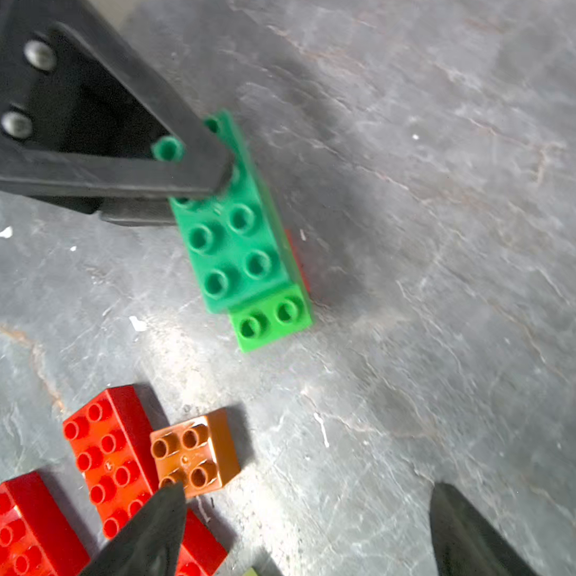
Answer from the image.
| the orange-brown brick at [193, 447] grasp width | 0.037 meters |
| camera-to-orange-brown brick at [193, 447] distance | 0.161 meters |
